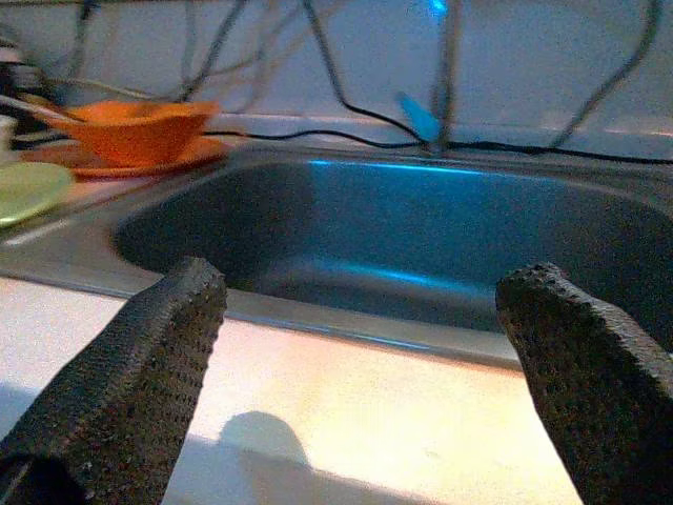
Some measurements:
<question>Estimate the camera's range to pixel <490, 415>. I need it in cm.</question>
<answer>Depth: 14.2 centimeters.</answer>
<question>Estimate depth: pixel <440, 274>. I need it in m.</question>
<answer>Estimated at 0.544 meters.</answer>
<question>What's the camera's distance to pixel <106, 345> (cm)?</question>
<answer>Looks like 6.6 centimeters.</answer>
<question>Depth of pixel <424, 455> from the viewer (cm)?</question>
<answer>It's 12.8 centimeters away.</answer>
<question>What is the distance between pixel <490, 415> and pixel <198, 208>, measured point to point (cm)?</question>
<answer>That's roughly 37.9 centimeters.</answer>
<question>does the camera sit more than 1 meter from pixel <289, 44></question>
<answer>No.</answer>
